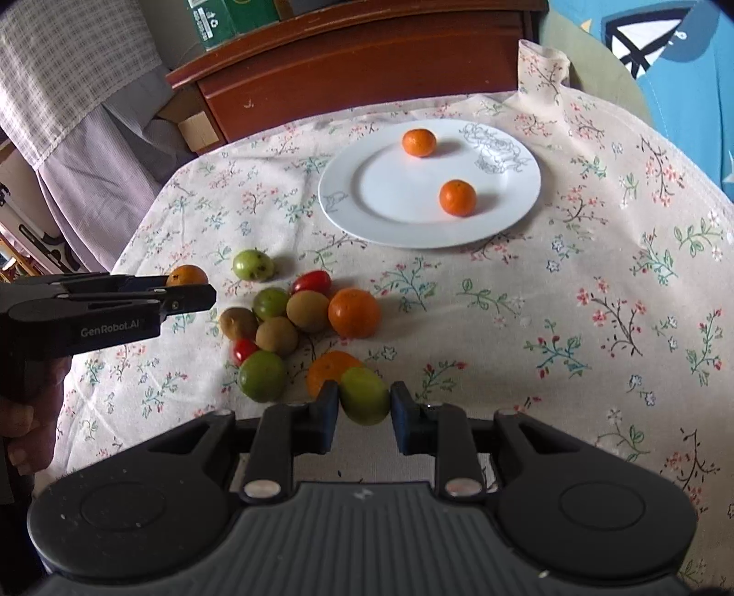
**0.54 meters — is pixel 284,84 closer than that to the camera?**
yes

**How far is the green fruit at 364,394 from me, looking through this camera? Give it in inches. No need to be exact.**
Looks like 5 inches.

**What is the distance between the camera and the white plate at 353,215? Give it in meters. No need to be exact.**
Somewhere near 0.28 meters.

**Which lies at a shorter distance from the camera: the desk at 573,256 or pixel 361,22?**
Pretty sure it's the desk at 573,256.

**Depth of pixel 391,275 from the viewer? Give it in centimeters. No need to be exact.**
24 centimeters.

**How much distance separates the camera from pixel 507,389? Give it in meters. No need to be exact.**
The depth is 0.17 meters.

